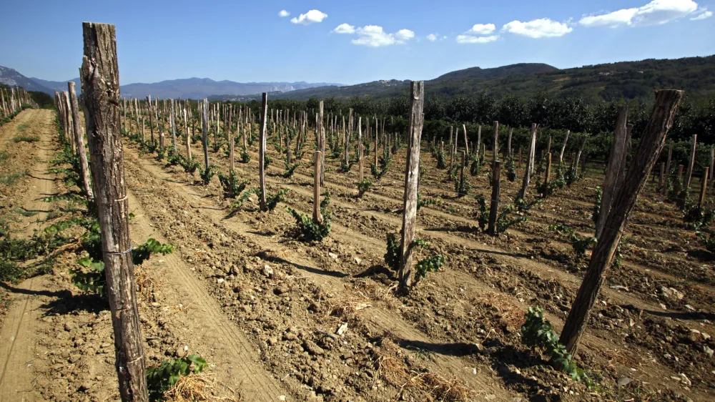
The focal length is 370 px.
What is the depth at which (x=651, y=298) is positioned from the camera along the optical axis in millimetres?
5973

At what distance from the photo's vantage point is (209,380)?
378 cm

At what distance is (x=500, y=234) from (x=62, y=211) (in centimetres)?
1010

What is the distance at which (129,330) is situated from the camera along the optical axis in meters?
2.61

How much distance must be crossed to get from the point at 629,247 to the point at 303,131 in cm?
1729

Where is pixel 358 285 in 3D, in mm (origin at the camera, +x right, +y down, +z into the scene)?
(17, 1350, 5906)

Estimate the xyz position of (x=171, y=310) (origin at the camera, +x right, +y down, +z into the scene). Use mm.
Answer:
(-2494, 1460, 4965)

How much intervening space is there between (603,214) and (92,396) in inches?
279

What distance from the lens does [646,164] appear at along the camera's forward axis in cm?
344

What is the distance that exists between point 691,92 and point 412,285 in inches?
2944

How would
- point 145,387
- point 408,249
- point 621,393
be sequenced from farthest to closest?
point 408,249, point 621,393, point 145,387

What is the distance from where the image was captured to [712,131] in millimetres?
24688

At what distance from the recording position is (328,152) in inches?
874

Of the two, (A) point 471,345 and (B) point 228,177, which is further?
(B) point 228,177

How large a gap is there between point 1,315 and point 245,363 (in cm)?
320

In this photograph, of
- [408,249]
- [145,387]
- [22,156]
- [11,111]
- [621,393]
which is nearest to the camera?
[145,387]

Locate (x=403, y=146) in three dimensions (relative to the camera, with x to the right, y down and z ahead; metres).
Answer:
(3.48, -4.13, 28.00)

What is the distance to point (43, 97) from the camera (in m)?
66.1

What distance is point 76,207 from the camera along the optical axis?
8.91m

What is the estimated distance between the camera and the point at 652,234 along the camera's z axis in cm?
907

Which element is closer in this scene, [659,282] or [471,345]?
[471,345]

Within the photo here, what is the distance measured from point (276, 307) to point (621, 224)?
13.8 feet

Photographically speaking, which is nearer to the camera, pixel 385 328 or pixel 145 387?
pixel 145 387
